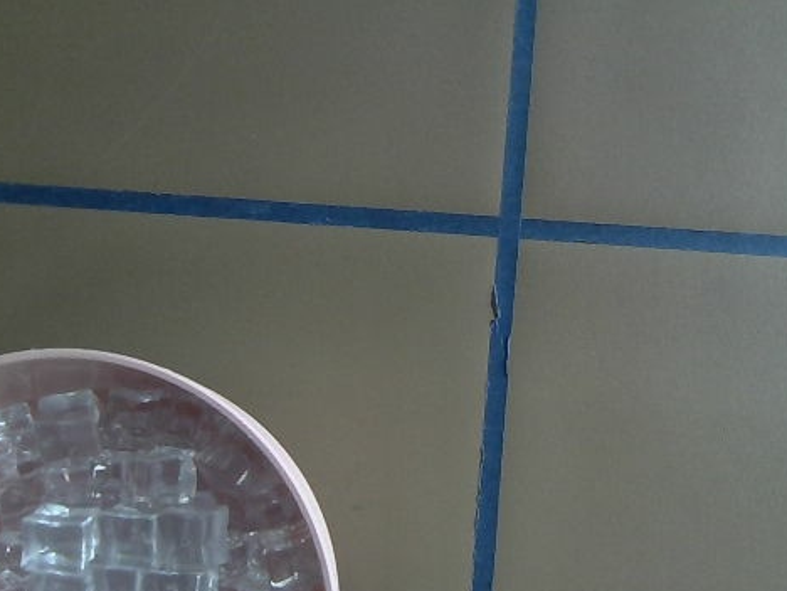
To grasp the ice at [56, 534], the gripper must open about 3 centimeters.
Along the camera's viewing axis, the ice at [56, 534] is 32 centimeters out.
